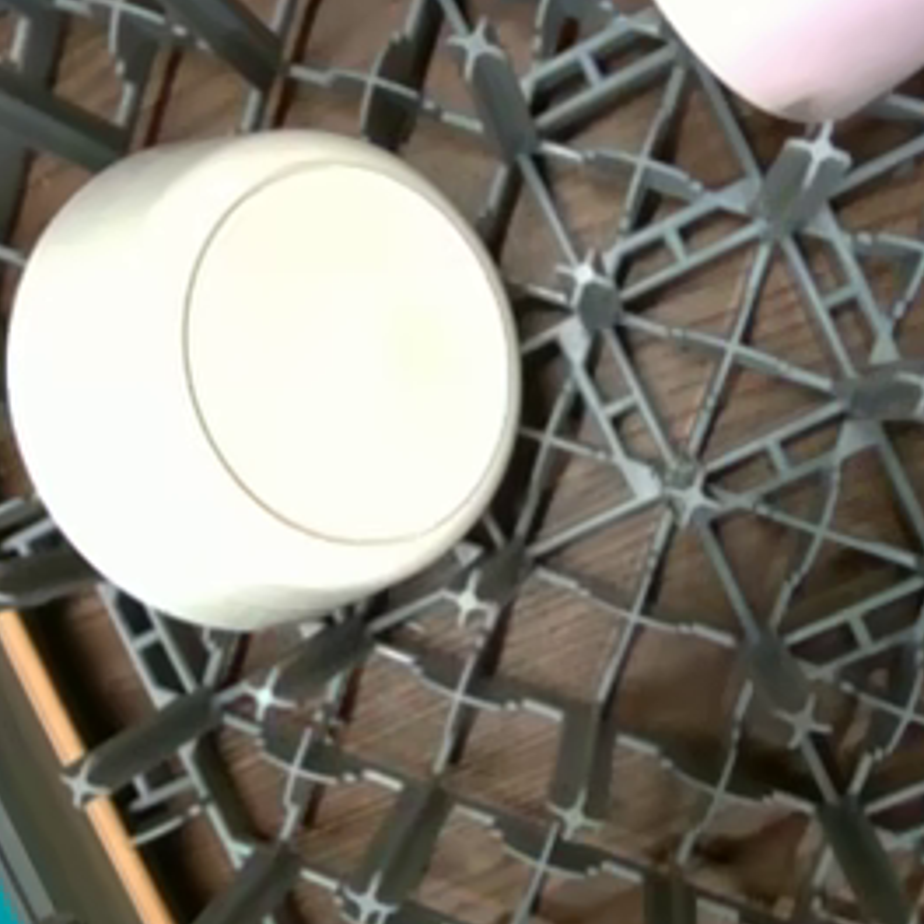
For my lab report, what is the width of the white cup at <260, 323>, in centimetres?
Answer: ~11.2 cm
